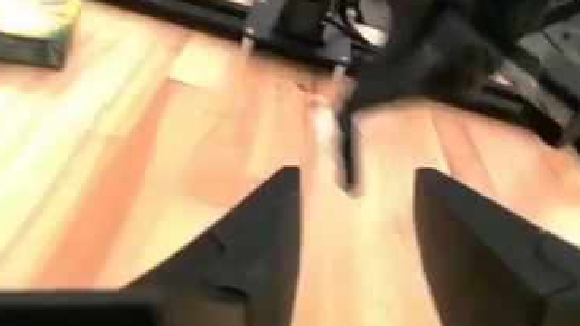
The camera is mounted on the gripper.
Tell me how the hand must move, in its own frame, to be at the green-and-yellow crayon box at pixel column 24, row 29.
25.0 cm left, 3.0 cm down, 31.9 cm forward
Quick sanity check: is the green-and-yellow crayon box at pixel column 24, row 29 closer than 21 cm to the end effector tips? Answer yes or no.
No
